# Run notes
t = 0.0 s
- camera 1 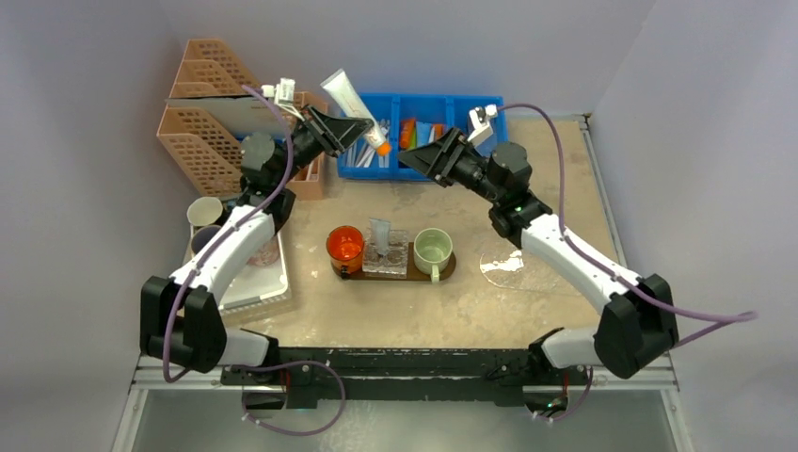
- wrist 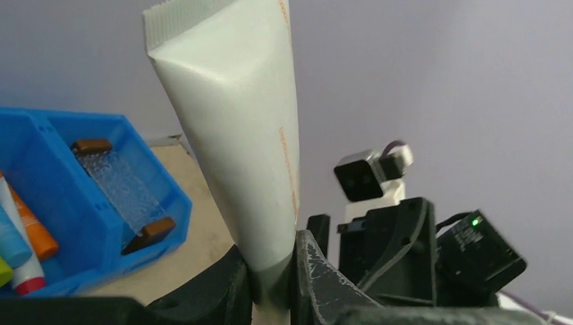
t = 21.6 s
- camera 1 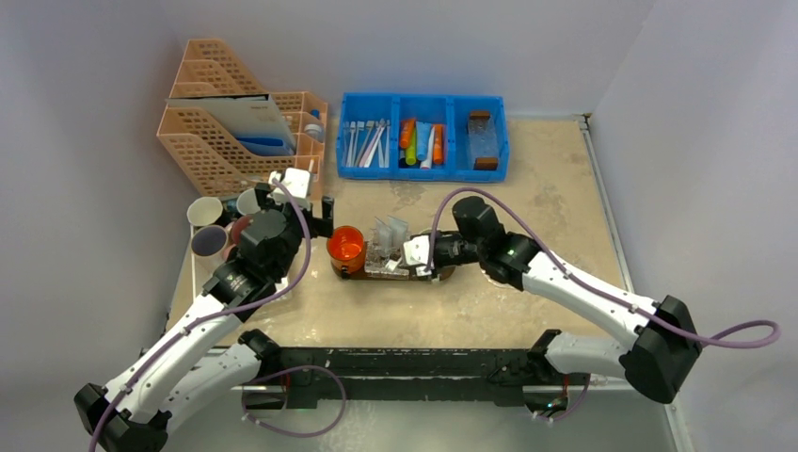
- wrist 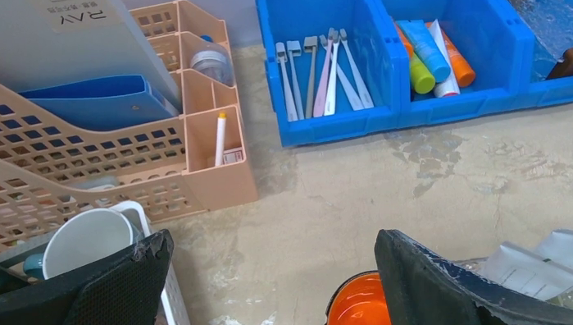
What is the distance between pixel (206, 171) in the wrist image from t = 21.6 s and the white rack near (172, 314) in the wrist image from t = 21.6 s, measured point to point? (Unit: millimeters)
142 millimetres.
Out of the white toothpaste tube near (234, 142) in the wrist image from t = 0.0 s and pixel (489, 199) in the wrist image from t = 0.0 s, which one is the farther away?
Pixel (489, 199) in the wrist image from t = 0.0 s.
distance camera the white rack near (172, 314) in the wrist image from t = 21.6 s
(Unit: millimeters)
304 millimetres.
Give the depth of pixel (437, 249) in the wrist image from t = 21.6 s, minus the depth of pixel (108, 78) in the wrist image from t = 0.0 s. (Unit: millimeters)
-221 millimetres.
